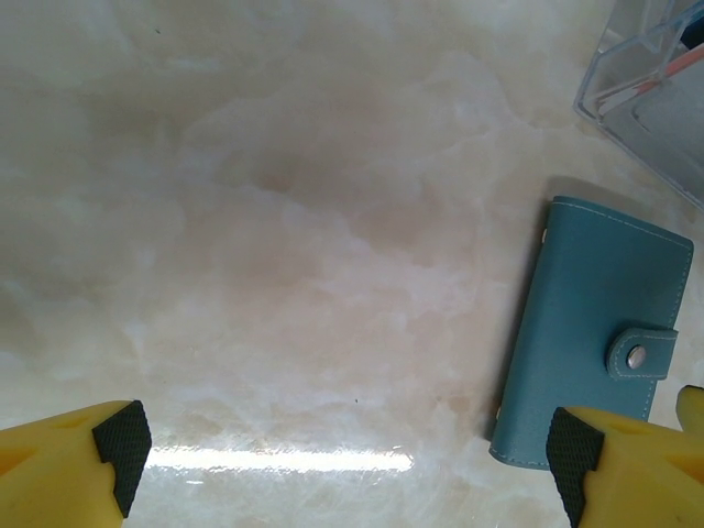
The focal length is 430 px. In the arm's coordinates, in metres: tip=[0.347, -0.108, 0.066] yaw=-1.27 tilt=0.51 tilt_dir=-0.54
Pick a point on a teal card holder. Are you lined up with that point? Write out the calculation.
Teal card holder: at (597, 336)
Where the gripper would land: (287, 354)
Gap right in the picture ≈ 0.122 m
Gap up in the picture ≈ -0.002 m
Picture right, in the arm's axes = (cos(yaw), sin(yaw)) = (cos(-1.27), sin(-1.27)) = (0.296, -0.955)
Picture up, in the arm's axes = (-sin(yaw), cos(yaw)) = (0.955, 0.296)
Move = gap right × picture right + gap up × picture up = 0.122 × (0.296, -0.955) + (-0.002) × (0.955, 0.296) = (0.034, -0.117) m
Goal = tip + move = (0.347, -0.108) + (0.034, -0.117) = (0.381, -0.225) m
Length of the move = √(0.034² + (-0.117)²) = 0.122 m
Lined up (within 0.02 m)? 0.122 ≥ 0.02, so no
